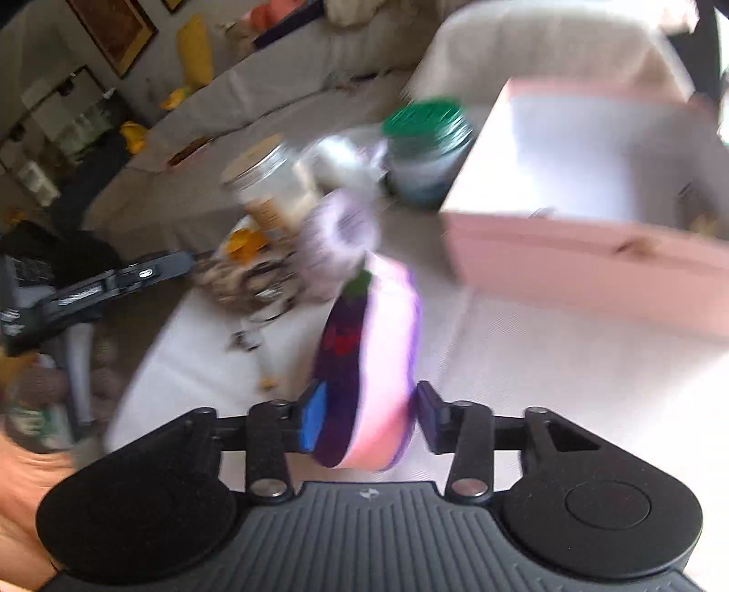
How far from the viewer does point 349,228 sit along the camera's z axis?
0.252m

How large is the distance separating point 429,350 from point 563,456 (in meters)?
0.146

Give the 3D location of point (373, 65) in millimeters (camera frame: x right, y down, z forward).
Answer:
(16, -739, 852)

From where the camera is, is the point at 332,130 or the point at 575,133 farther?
the point at 332,130

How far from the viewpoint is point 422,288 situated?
23.6 centimetres

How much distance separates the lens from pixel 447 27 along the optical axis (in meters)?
0.274

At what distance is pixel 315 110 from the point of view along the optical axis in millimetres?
843

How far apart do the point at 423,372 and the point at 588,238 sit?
0.393ft

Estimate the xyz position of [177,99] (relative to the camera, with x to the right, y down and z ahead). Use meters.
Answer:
(-1.065, -1.158, 1.416)

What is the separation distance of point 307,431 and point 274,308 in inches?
8.44

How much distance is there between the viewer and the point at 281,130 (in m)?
0.868

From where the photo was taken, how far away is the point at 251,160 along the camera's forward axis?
27.3 cm

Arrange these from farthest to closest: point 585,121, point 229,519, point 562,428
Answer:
point 585,121, point 562,428, point 229,519

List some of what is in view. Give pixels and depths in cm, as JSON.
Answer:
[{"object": "open pink box", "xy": [570, 255], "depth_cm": 14.8}]

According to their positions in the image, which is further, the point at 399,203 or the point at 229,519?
the point at 399,203

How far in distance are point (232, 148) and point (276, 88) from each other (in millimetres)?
305

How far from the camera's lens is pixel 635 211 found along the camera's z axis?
0.620 ft

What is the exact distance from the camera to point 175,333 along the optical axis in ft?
1.148
